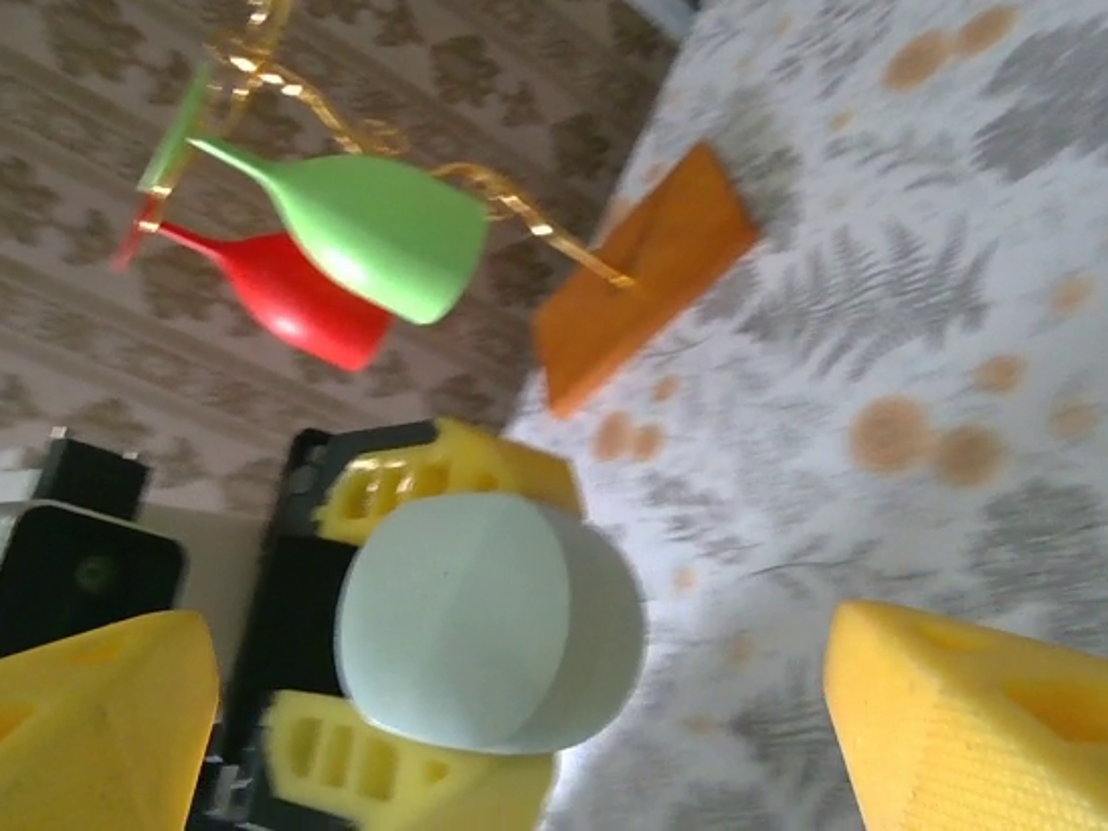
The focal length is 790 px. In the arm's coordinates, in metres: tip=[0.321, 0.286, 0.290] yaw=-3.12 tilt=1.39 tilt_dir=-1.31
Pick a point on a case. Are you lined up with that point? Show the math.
Case: pixel (488, 619)
Where the gripper would land if lowered straight down: right of the image
Error right in the image ≈ -0.026 m
Error up in the image ≈ 0.020 m
Image right, in the arm's axes = (cos(yaw), sin(yaw)) = (cos(-3.12), sin(-3.12)) = (-1.000, -0.022)
Image up, in the arm's axes = (-sin(yaw), cos(yaw)) = (0.022, -1.000)
Move = error right × image right + error up × image up = -0.026 × (-1.000, -0.022) + 0.020 × (0.022, -1.000) = (0.026, -0.019) m
Goal = tip + move = (0.321, 0.286) + (0.026, -0.019) = (0.347, 0.267) m
Distance to move = √(0.026² + (-0.019)²) = 0.032 m
Lined up (within 0.02 m)? 0.032 ≥ 0.02, so no
